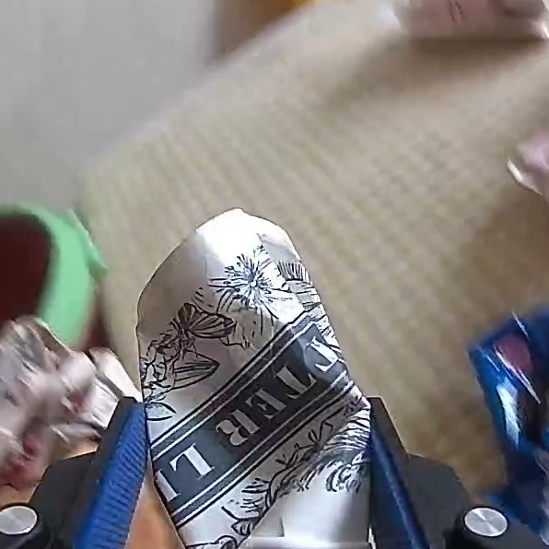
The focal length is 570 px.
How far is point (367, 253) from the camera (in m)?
0.288
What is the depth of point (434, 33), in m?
0.331
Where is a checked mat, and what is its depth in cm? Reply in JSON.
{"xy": [341, 171], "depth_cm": 32.6}
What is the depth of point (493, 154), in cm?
28.2
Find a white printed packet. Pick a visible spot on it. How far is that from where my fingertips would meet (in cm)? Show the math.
Where the fingertips would meet: pixel (255, 432), depth ≈ 12.9 cm
White printed packet: pixel (249, 392), depth ≈ 11.8 cm
Forward = object depth - fingertip depth = 11.8 - 12.9 = -1.1 cm
Right of the fingertips ≈ -0.1 cm
Down from the fingertips ≈ -1.2 cm
Total distance = √(forward² + right² + down²) = √((-1.1)² + (-0.1)² + (-1.2)²) = 1.6 cm
